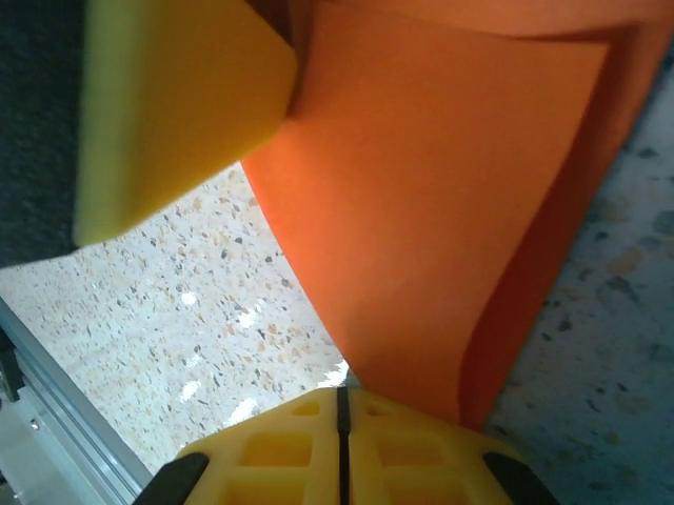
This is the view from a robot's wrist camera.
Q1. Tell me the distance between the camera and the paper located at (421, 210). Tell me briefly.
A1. Roughly 2.5 in.

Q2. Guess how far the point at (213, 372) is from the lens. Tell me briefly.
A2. About 5.1 in.

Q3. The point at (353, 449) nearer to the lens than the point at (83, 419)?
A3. Yes.

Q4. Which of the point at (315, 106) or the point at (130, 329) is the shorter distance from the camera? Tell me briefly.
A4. The point at (315, 106), by the look of it.

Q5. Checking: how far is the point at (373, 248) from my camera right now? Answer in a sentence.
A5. The point at (373, 248) sits about 2.8 in away.

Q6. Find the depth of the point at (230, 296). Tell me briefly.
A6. Depth: 4.3 in.

